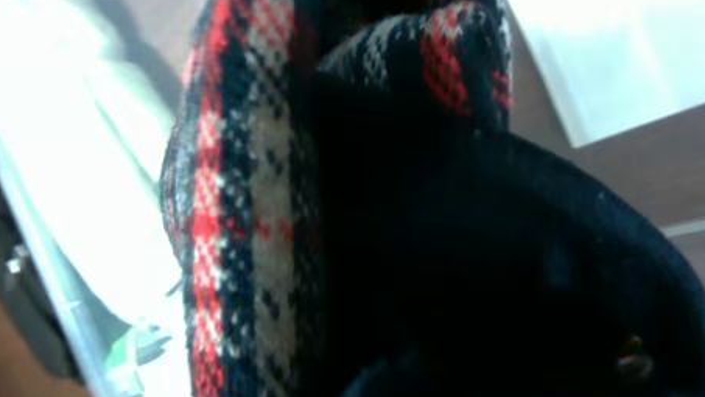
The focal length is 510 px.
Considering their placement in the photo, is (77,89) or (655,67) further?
(77,89)

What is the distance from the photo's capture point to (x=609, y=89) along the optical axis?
0.193 metres

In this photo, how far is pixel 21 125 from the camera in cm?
36.9

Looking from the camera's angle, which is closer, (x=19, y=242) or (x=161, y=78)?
(x=161, y=78)

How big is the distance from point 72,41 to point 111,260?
0.500 feet

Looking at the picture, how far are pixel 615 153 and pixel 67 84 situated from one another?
0.326 metres

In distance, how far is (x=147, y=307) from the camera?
36.2 cm

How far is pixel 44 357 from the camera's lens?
47.8 cm

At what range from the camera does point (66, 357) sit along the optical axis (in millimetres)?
439

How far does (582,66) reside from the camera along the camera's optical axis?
0.195 meters

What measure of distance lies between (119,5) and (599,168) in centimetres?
31.3

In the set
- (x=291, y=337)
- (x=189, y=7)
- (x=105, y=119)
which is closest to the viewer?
(x=291, y=337)

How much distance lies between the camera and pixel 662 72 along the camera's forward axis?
0.599 feet

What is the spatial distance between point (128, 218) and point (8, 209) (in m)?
0.173

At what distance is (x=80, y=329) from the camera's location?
1.374ft

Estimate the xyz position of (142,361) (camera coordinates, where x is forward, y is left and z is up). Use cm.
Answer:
(37.1, 15.4, -11.9)

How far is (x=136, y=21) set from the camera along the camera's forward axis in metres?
0.330

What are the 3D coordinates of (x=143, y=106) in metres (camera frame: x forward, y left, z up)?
(0.313, 0.132, 0.058)

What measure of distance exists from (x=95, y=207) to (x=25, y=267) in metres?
0.137

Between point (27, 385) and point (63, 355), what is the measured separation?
26.8 centimetres

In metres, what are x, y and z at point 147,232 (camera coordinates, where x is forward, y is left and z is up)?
(0.322, 0.132, -0.022)

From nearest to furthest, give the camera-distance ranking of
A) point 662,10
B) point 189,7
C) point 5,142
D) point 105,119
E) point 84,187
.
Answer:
point 662,10, point 189,7, point 105,119, point 84,187, point 5,142

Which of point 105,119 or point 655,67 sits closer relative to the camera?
point 655,67
